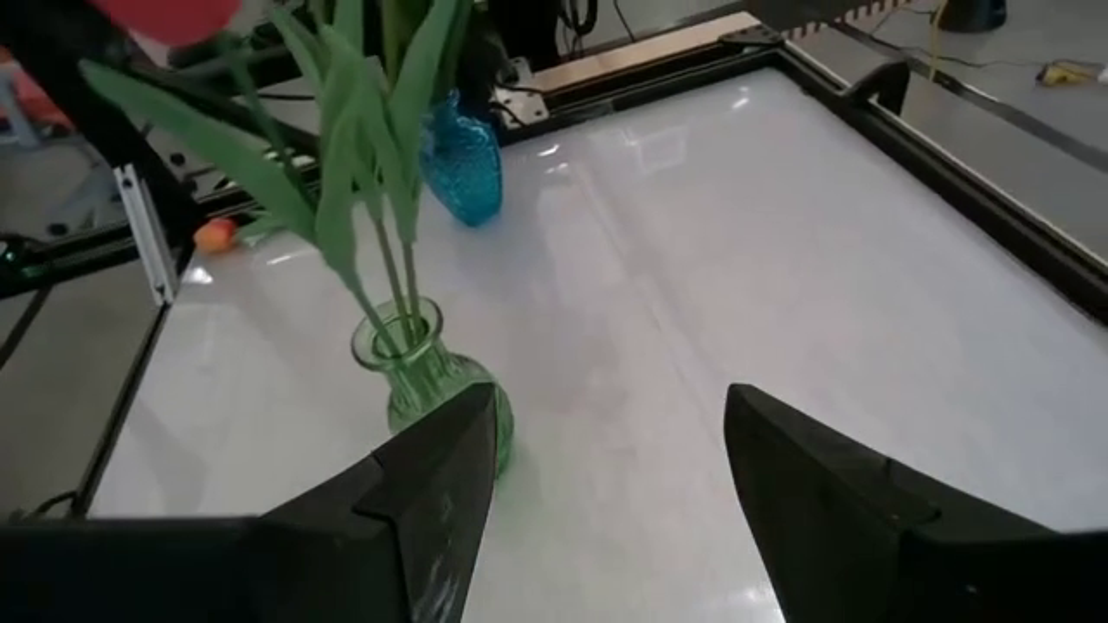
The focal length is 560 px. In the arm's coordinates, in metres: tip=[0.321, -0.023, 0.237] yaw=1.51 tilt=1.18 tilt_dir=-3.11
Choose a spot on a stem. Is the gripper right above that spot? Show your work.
Stem: pixel (402, 305)
Where the gripper would land: below the image
Error right in the image ≈ -0.117 m
Error up in the image ≈ 0.154 m
Image right, in the arm's axes = (cos(yaw), sin(yaw)) = (cos(1.51), sin(1.51)) = (0.061, 0.998)
Image up, in the arm's axes = (-sin(yaw), cos(yaw)) = (-0.998, 0.061)
Move = error right × image right + error up × image up = -0.117 × (0.061, 0.998) + 0.154 × (-0.998, 0.061) = (-0.161, -0.107) m
Goal = tip + move = (0.321, -0.023) + (-0.161, -0.107) = (0.160, -0.130) m
Distance to move = √((-0.161)² + (-0.107)²) = 0.193 m
Lined up (within 0.02 m)? 0.193 ≥ 0.02, so no
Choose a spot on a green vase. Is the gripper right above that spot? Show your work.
Green vase: pixel (428, 372)
Where the gripper would land: below the image
Error right in the image ≈ -0.112 m
Error up in the image ≈ 0.136 m
Image right, in the arm's axes = (cos(yaw), sin(yaw)) = (cos(1.51), sin(1.51)) = (0.061, 0.998)
Image up, in the arm's axes = (-sin(yaw), cos(yaw)) = (-0.998, 0.061)
Move = error right × image right + error up × image up = -0.112 × (0.061, 0.998) + 0.136 × (-0.998, 0.061) = (-0.143, -0.103) m
Goal = tip + move = (0.321, -0.023) + (-0.143, -0.103) = (0.178, -0.126) m
Distance to move = √((-0.143)² + (-0.103)²) = 0.176 m
Lined up (within 0.02 m)? 0.176 ≥ 0.02, so no
